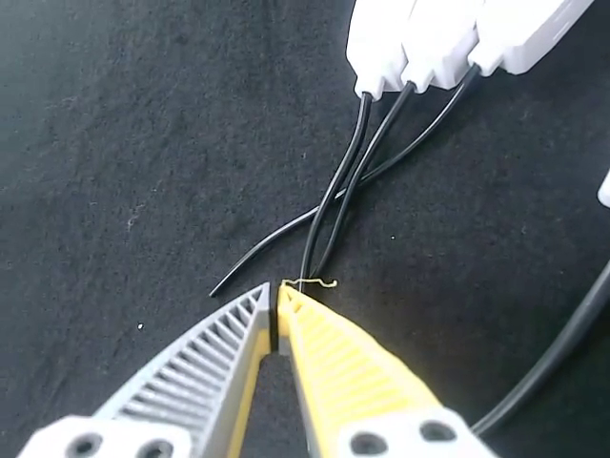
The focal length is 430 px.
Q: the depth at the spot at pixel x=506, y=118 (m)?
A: 0.158
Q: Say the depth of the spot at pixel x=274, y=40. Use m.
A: 0.210
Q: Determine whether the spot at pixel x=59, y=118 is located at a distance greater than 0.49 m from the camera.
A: no
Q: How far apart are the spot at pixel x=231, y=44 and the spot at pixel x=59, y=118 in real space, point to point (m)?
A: 0.115
